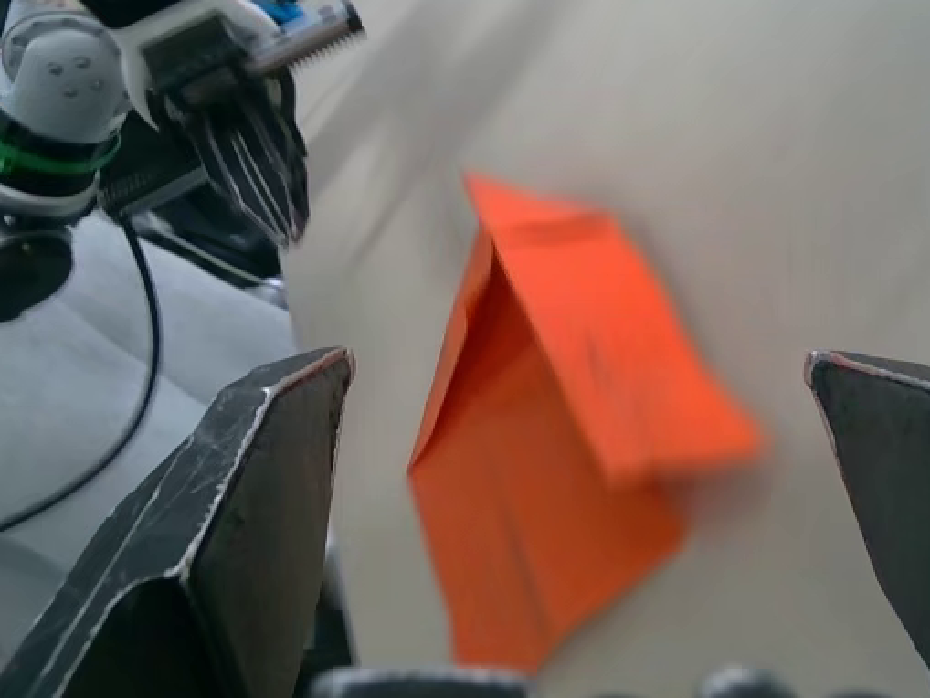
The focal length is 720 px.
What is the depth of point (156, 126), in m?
0.260
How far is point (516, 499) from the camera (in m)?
0.194
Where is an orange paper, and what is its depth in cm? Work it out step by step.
Position in the image: (503, 479)
Edges: (542, 662), (628, 243)
Apparent size = √((628 − 542)² + (662 − 243)²) = 428 px
Physical size ≈ 10.9 cm
Depth = focal length × physical size ÷ apparent size = 720 × 10.9 ÷ 428 = 18.3 cm
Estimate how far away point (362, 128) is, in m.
0.404
